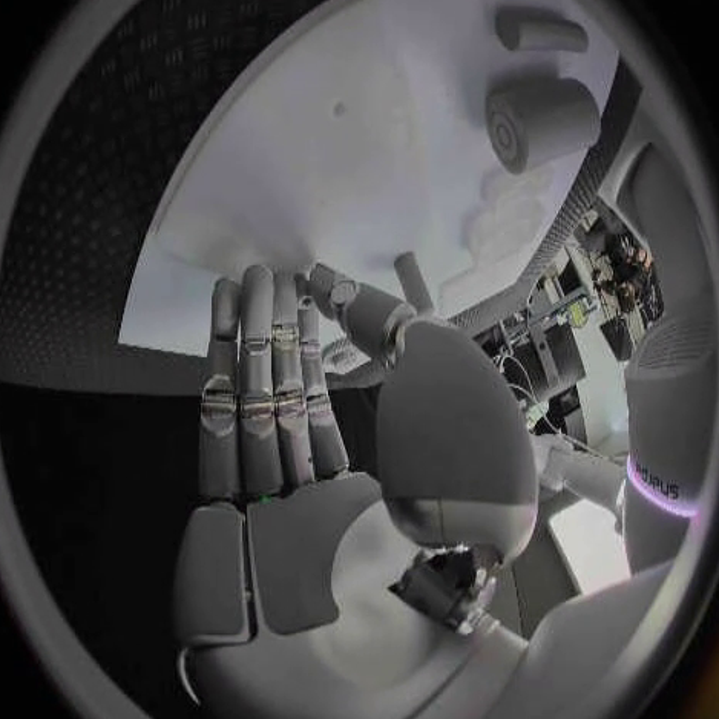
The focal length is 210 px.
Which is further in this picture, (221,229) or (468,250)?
(468,250)

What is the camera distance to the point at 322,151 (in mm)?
63

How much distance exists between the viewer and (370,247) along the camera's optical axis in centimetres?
12.4

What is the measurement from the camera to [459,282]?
221mm

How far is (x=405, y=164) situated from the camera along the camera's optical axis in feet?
0.26

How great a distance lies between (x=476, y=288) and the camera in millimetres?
265

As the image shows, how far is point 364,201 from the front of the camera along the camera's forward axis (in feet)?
0.30

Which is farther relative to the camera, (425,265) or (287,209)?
(425,265)

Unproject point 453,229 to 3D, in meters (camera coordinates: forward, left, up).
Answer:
(0.137, -0.072, 0.080)

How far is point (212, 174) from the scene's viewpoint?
51mm

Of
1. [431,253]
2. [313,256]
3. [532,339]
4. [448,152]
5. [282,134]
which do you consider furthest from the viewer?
[532,339]

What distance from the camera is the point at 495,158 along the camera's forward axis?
85 mm

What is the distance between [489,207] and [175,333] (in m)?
0.25

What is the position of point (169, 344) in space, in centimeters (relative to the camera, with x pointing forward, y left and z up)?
(12.2, 15.1, 0.9)

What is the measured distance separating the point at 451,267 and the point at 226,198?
0.652 feet

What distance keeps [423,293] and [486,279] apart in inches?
7.30

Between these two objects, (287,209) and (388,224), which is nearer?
(287,209)

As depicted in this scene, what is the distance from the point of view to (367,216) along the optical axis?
101 millimetres

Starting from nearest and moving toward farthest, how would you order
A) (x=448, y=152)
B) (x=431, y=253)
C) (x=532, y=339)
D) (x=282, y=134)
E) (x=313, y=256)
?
(x=282, y=134) → (x=448, y=152) → (x=313, y=256) → (x=431, y=253) → (x=532, y=339)

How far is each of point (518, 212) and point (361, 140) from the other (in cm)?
13.5

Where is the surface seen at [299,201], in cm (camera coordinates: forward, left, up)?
(7.9, 2.6, 5.6)

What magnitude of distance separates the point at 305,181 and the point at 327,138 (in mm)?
18

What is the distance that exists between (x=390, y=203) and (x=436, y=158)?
31 millimetres
